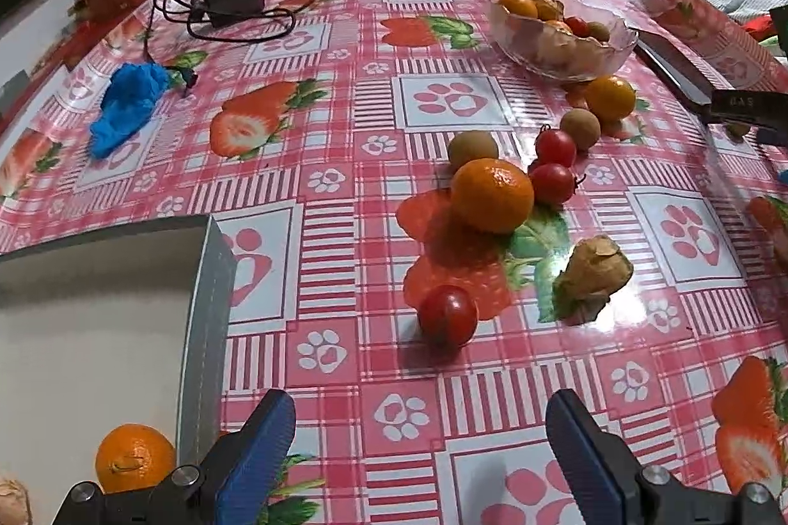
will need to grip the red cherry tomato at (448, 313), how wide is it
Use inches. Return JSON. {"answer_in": 0.9}
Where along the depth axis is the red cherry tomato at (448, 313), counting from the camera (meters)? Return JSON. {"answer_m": 0.143}
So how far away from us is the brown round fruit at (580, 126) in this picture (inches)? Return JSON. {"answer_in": 8.0}
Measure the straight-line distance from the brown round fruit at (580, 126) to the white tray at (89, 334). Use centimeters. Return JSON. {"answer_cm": 29.5}
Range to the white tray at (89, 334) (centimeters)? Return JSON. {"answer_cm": 14.9}
